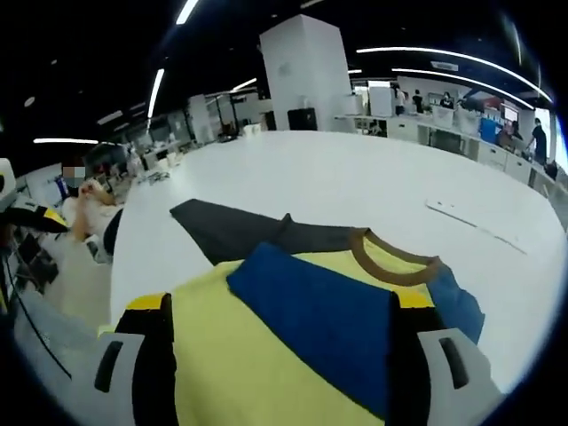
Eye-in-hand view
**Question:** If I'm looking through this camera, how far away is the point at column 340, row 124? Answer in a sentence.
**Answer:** From the viewpoint of this photo, the point at column 340, row 124 is 2.62 meters away.

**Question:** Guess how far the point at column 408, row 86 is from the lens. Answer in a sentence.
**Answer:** The point at column 408, row 86 lies at roughly 3.88 meters from the camera.

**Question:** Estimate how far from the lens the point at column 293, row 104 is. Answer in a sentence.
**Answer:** The depth of the point at column 293, row 104 is 2.60 meters.

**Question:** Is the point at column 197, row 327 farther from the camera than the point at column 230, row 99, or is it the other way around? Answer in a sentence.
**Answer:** Between the point at column 197, row 327 and the point at column 230, row 99, the greater distance from the camera belongs to the point at column 230, row 99.

